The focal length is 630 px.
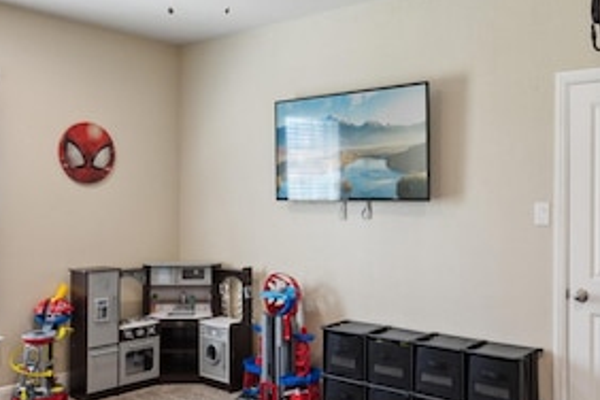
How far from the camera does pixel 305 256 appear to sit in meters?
4.61

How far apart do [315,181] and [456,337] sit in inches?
55.1

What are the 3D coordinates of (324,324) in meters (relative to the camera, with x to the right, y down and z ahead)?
(0.18, 0.89, 4.49)

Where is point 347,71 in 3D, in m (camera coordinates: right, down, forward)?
(0.33, -0.88, 4.33)

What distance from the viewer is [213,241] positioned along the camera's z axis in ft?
17.1

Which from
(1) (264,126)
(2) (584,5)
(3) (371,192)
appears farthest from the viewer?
(1) (264,126)

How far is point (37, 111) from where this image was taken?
14.7 feet

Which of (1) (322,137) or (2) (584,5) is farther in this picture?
(1) (322,137)

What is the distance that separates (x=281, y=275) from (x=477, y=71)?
6.66 ft

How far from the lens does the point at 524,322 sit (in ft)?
11.7

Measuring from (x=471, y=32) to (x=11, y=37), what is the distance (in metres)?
3.07

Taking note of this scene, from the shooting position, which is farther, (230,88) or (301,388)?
(230,88)

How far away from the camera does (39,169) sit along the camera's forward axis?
4.49 meters

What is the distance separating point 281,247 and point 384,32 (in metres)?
1.72

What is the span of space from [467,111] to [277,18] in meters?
1.65

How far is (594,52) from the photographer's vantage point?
329 centimetres

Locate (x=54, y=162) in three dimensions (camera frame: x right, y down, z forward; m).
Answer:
(-1.77, -0.27, 4.57)

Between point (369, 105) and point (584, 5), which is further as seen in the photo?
point (369, 105)

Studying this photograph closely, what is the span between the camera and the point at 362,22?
14.0 ft

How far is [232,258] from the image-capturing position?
508cm

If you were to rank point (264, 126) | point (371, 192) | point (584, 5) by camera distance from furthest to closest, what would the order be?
point (264, 126) → point (371, 192) → point (584, 5)

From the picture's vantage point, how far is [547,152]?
11.4ft

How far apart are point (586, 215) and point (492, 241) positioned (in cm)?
55
